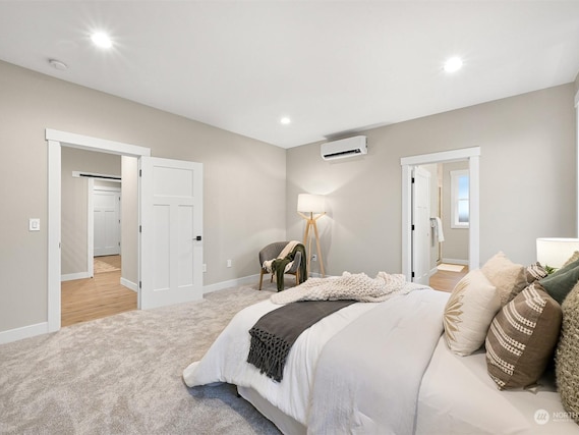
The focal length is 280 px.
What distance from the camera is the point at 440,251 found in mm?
6977

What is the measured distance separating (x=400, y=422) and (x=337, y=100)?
10.5ft

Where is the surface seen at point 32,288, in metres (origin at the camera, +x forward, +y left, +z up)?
(2.68, 2.54, -0.70)

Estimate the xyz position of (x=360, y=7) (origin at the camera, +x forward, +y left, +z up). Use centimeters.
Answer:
(190, -48, 143)

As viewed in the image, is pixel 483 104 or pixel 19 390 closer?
pixel 19 390

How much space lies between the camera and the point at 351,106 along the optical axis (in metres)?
3.55

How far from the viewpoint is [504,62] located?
8.50 feet

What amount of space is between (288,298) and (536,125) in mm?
3399

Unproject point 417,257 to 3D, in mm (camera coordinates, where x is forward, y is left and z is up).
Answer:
(4167, -1897, -589)

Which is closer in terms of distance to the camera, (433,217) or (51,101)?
(51,101)

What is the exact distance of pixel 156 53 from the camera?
241 centimetres

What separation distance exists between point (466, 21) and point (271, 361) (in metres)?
2.64

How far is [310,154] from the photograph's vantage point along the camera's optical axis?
5.19 metres

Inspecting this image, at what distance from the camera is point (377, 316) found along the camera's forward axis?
5.40ft

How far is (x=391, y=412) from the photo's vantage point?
1072 mm

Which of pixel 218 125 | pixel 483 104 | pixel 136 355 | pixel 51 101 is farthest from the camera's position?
pixel 218 125

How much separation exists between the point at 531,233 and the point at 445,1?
2.70 metres

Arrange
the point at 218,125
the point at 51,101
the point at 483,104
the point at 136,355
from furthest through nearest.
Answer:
1. the point at 218,125
2. the point at 483,104
3. the point at 51,101
4. the point at 136,355

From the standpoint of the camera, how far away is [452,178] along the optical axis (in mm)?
7011

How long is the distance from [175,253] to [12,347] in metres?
1.73

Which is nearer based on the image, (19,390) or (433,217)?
(19,390)

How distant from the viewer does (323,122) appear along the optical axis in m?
4.13

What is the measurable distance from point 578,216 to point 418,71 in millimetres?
2102
